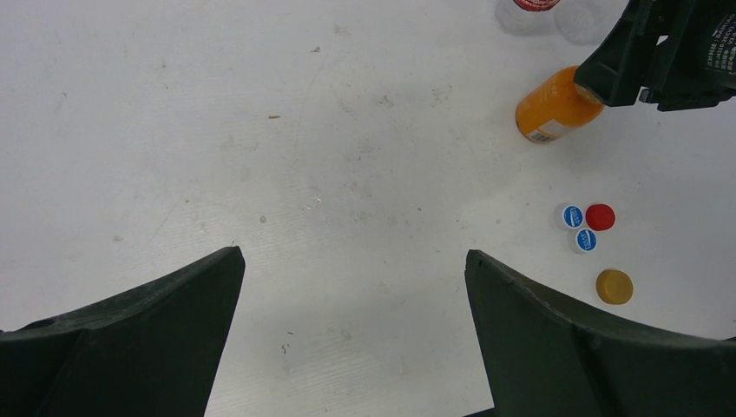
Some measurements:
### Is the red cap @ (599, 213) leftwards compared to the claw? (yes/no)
no

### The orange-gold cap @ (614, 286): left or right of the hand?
right

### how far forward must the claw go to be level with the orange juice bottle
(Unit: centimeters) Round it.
approx. 25 cm

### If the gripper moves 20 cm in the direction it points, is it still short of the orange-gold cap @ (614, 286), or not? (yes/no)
no

